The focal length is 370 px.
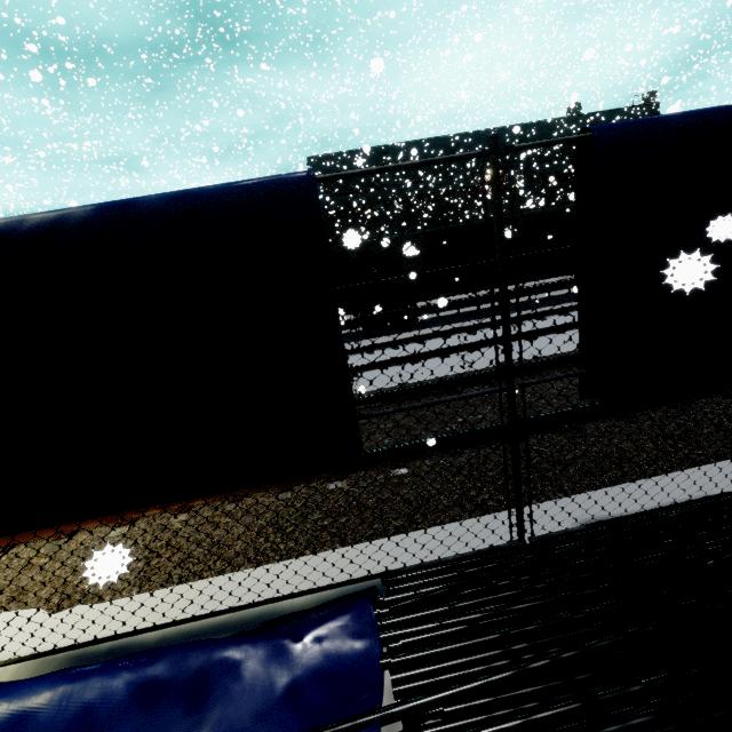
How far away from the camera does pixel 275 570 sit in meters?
3.44

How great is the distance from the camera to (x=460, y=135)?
40844mm

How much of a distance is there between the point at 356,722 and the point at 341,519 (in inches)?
74.0

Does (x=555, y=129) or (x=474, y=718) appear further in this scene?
(x=555, y=129)

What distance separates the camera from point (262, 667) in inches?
95.0

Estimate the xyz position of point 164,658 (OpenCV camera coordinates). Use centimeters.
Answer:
(-135, 196, 246)

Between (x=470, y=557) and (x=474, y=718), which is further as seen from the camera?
(x=470, y=557)

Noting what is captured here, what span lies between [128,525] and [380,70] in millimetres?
5732

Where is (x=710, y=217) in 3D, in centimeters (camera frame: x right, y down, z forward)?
(232, -100, 246)

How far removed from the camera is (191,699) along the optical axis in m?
2.30

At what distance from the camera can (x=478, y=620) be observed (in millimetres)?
2480

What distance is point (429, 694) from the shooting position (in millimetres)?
2086

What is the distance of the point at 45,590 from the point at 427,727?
12.8 feet

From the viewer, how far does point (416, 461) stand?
457 centimetres

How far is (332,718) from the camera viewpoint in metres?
2.11

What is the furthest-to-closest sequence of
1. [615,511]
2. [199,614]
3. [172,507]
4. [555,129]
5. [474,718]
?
1. [555,129]
2. [172,507]
3. [615,511]
4. [199,614]
5. [474,718]

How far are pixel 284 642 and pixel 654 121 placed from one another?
4211mm

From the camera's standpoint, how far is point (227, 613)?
9.48ft

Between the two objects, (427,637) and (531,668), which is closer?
(531,668)

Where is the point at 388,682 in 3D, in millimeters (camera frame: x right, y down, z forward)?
(143, 2029, 2348)

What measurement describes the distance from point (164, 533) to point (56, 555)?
121 cm

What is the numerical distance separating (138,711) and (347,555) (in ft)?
5.74

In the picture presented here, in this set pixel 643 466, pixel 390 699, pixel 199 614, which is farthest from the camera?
pixel 643 466
